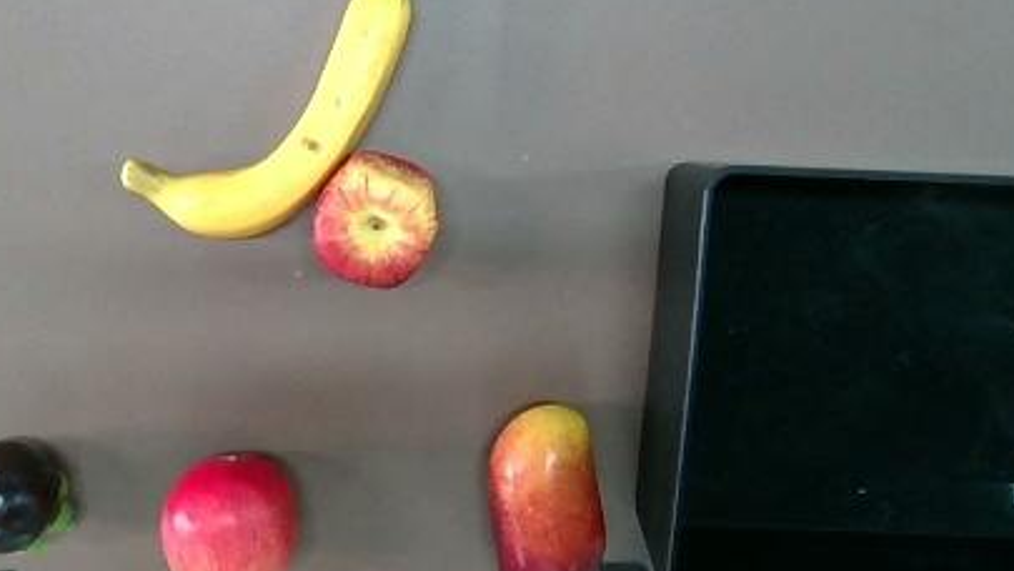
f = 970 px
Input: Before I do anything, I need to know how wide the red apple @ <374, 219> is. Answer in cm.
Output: It's about 6.4 centimeters across.
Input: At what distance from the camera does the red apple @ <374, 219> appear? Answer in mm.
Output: Somewhere near 498 millimeters.
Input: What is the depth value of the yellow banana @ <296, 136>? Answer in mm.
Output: It's 520 millimeters away.
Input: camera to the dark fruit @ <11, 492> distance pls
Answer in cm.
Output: Somewhere near 54.3 centimeters.
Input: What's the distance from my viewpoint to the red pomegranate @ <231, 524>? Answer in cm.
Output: About 52.6 centimeters from the camera.
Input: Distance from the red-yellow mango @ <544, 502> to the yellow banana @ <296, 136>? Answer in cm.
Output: That's roughly 24.0 centimeters.
